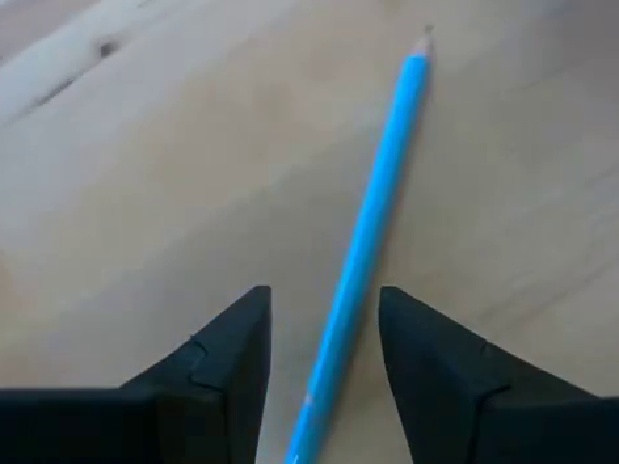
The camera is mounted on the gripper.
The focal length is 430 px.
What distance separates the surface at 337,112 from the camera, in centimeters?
12.5 cm, roughly.
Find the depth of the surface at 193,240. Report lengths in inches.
Estimated at 4.9 in.
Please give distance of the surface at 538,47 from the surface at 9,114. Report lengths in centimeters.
I get 16.6 cm.
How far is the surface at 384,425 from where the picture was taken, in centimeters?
Around 11.2 cm.
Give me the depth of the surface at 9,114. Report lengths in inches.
Estimated at 5.4 in.
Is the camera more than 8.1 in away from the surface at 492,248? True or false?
False
